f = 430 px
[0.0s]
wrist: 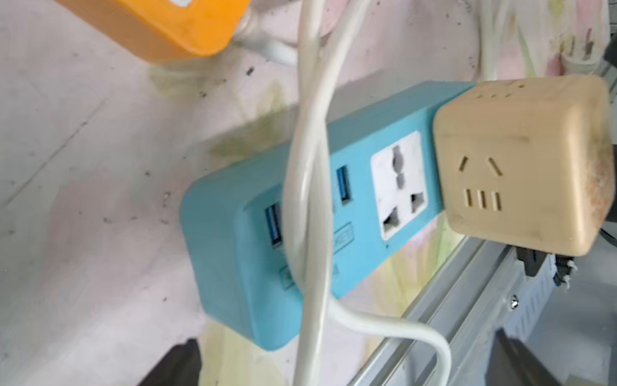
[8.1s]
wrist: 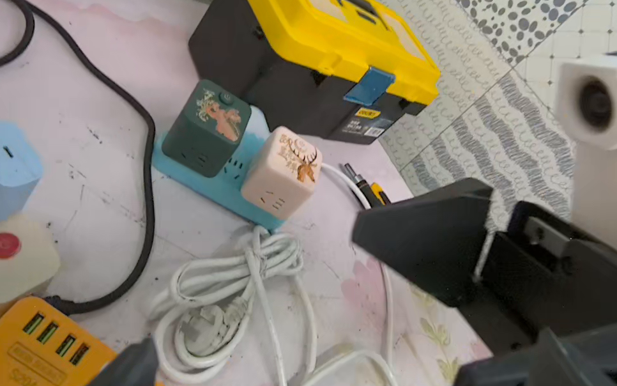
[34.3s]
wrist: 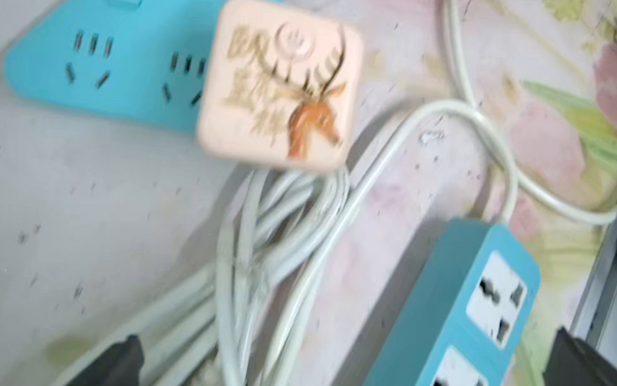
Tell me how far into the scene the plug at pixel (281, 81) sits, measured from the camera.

15.3cm

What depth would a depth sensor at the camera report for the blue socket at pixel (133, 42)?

20.2cm

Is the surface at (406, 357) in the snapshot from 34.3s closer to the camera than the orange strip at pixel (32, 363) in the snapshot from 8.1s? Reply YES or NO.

YES

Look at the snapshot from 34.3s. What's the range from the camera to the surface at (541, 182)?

28.0cm

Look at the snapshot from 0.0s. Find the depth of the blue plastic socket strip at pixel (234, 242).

12.8cm

